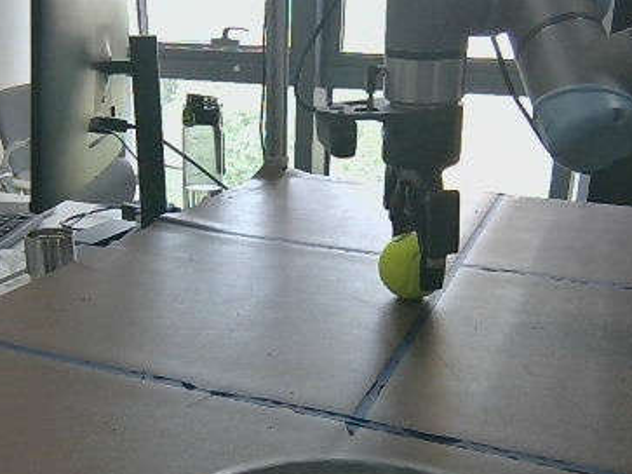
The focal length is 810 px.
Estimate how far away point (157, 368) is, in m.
0.66
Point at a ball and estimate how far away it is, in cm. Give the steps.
Location: (401, 260)
Edges: (395, 237), (406, 298)
Size in pixels = √((406 - 395)² + (298 - 237)²) = 62 px
Physical size ≈ 6.3 cm
Distance from the camera = focal length × physical size / size in pixels = 810 × 6.3 / 62 = 82.3 cm
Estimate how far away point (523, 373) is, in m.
0.67
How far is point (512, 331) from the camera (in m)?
0.75
